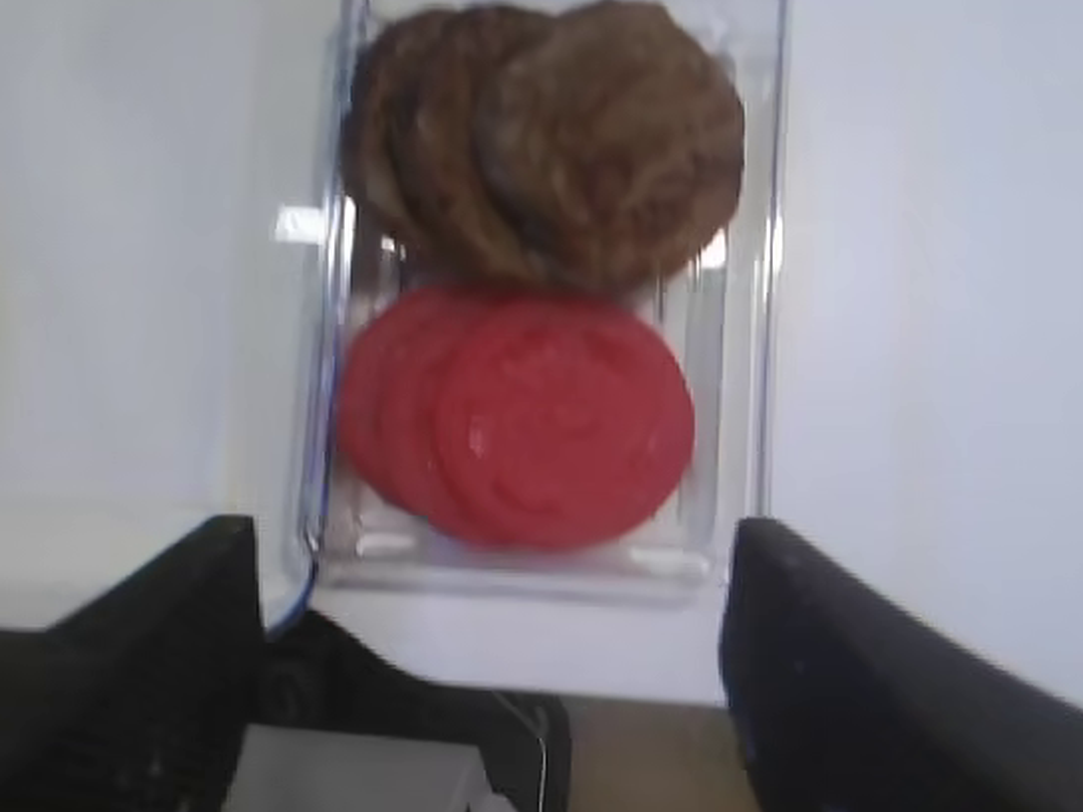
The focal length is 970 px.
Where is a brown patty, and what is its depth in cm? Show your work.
Pixel: (608, 126)
Opposite edges: (536, 46), (703, 246)
Apparent span = √((703 − 536)² + (246 − 46)²) = 261 px
True span ≈ 8.0 cm
Distance from the camera = focal length × true span ÷ apparent span = 970 × 8.0 ÷ 261 = 29.7 cm
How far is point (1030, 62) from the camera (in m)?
0.328
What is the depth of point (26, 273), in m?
0.338
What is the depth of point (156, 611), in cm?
9.1
